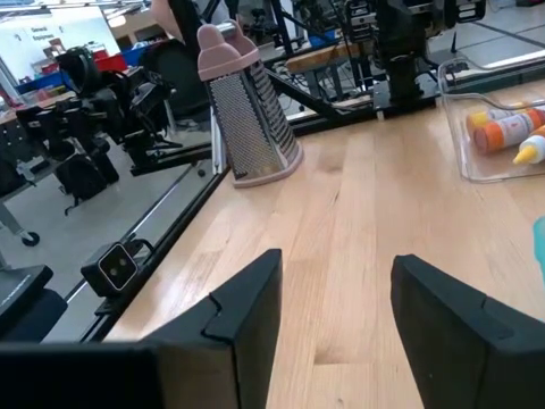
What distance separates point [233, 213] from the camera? The depth is 21.7 inches.
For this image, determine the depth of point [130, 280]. Roughly 17.8 inches from the viewpoint.
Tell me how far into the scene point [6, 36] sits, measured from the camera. Roughly 155.2 inches from the viewpoint.
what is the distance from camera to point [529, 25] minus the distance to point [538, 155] Point [529, 25] is 152.9 inches farther back.
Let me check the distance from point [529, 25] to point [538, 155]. It's about 208.9 inches.
